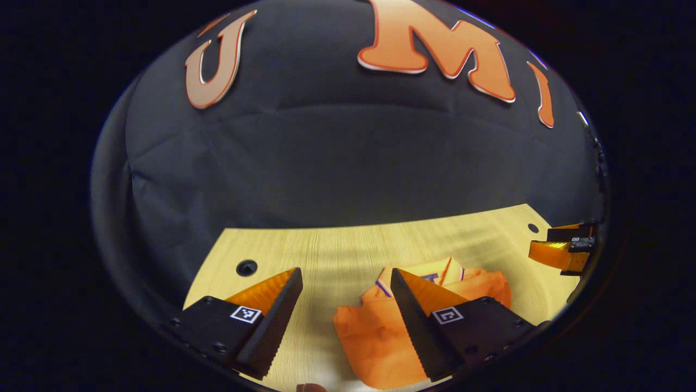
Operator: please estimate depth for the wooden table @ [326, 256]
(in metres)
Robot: 0.351 metres
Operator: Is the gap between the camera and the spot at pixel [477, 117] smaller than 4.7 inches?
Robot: No
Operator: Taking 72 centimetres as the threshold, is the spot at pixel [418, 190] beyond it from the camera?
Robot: No
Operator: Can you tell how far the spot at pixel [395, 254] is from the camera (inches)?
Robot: 13.4 inches
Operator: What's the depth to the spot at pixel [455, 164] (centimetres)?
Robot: 31.8 centimetres
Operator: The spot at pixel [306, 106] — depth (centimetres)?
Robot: 25.9 centimetres
